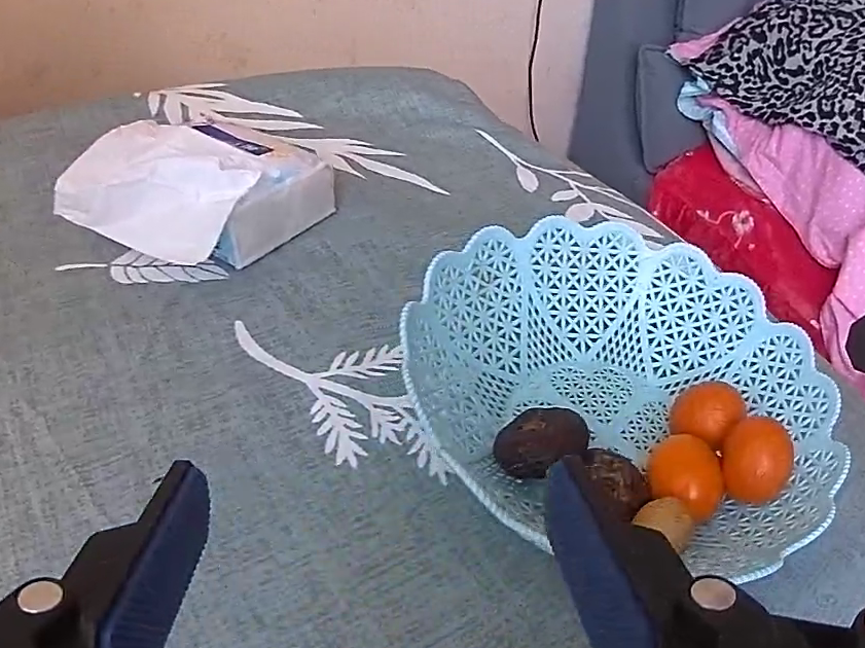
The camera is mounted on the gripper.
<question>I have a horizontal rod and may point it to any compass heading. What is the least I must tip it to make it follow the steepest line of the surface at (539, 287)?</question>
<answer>47 degrees</answer>
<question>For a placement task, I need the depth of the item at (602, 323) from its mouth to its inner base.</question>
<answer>5.0 centimeters</answer>
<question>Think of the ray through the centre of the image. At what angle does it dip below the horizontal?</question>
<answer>41 degrees</answer>
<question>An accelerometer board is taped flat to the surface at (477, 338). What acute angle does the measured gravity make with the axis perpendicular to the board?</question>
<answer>41 degrees</answer>
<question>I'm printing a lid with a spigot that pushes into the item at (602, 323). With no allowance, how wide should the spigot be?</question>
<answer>20.3 centimeters</answer>
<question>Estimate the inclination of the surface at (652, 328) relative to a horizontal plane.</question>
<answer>41 degrees</answer>
